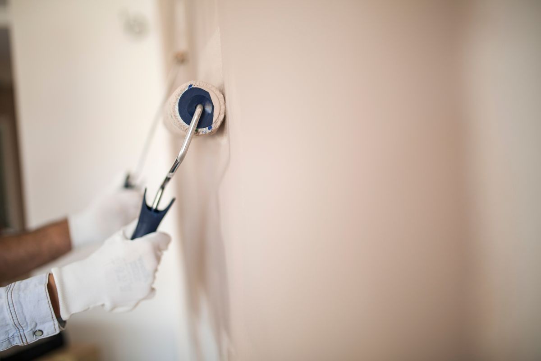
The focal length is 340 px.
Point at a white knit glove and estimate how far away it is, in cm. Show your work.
Position in the image: (112, 274)
Edges: (59, 303), (170, 239)
Size in pixels = √((170 − 59)² + (303 − 239)²) = 128 px
True size ≈ 18.2 cm
Distance = focal length × true size ÷ size in pixels = 340 × 18.2 ÷ 128 = 48.3 cm
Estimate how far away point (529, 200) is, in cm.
41.6
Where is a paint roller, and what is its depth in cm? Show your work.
Position in the image: (191, 122)
Edges: (140, 236), (207, 83)
Size in pixels = √((207 − 140)² + (236 − 83)²) = 167 px
True size ≈ 19.3 cm
Distance = focal length × true size ÷ size in pixels = 340 × 19.3 ÷ 167 = 39.3 cm
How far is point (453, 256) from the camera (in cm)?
42.9
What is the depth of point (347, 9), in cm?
38.6
